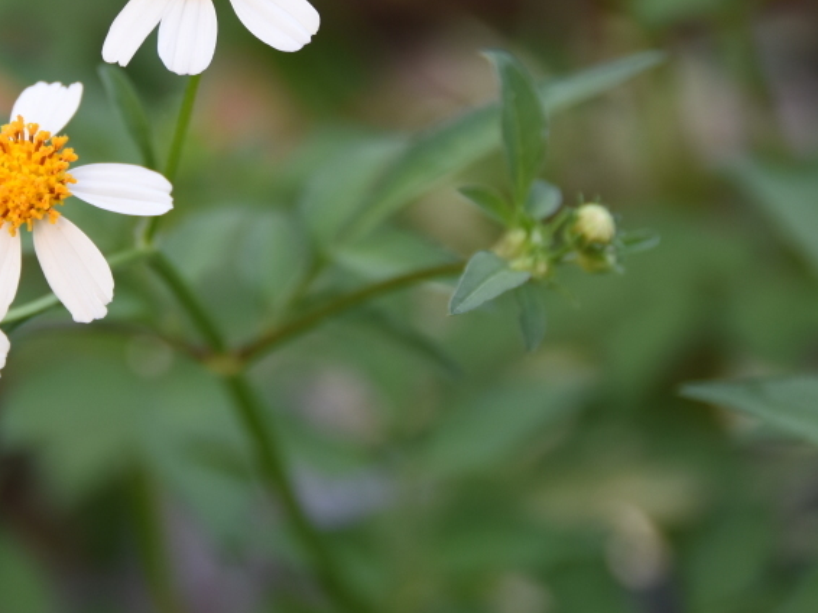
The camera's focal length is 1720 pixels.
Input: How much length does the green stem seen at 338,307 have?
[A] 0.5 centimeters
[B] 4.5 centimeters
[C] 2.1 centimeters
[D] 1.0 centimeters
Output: C
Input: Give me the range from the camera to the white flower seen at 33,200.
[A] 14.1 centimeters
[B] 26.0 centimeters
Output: A
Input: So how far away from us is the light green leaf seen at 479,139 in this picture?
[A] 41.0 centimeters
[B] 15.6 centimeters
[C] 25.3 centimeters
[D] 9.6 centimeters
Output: B
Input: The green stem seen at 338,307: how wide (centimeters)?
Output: 0.1 centimeters.
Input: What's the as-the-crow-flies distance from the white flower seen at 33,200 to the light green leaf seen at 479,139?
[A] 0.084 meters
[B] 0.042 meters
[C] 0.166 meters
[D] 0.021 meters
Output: B
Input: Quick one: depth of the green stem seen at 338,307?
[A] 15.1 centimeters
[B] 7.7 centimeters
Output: A
